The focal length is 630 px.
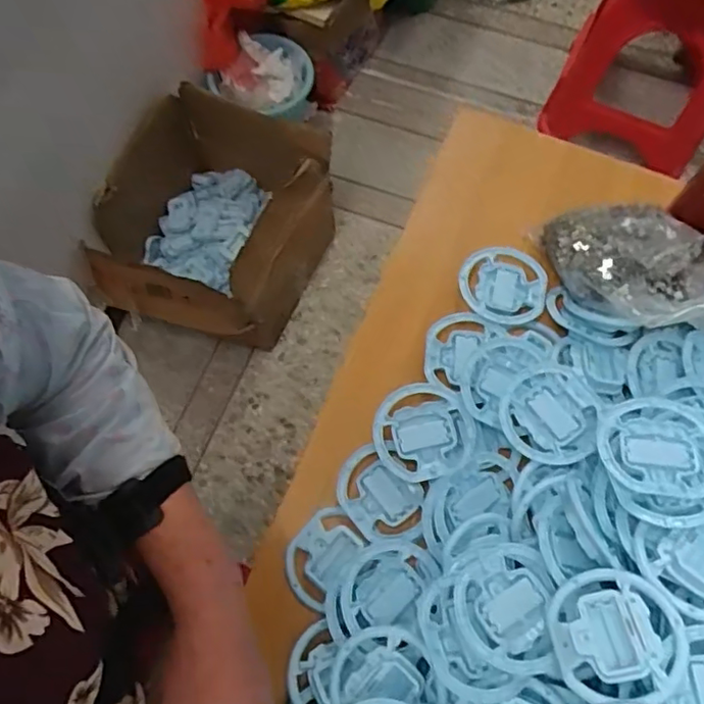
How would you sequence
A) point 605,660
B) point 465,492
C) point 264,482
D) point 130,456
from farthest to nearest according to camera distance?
point 264,482 > point 465,492 > point 605,660 > point 130,456

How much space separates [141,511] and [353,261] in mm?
1351

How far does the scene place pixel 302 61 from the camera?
1703mm

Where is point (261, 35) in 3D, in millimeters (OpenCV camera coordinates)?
(-254, -891, 1764)

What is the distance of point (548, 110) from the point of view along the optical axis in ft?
6.123

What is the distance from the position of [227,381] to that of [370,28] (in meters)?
1.340

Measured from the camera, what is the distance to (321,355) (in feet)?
5.317

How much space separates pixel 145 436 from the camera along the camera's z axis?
1.451ft

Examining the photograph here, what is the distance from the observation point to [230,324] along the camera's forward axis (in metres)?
1.413

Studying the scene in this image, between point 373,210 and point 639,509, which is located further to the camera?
point 373,210

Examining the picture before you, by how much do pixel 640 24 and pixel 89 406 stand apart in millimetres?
1684

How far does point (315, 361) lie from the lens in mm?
1610

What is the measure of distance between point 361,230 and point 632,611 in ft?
4.468

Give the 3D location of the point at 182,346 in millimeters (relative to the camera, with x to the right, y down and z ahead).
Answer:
(-452, -15, 1667)

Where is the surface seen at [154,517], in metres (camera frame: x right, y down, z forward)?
(-0.137, 0.115, 0.434)

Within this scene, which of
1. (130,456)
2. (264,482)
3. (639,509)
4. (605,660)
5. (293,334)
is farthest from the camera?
(293,334)

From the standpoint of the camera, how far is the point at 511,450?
2.196 ft

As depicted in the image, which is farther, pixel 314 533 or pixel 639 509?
pixel 314 533

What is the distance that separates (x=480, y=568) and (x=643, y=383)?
0.290 metres

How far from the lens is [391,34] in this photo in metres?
2.209

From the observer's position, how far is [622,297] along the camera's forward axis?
2.179ft

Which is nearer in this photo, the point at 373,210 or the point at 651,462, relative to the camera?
the point at 651,462

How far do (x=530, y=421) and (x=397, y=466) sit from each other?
149mm
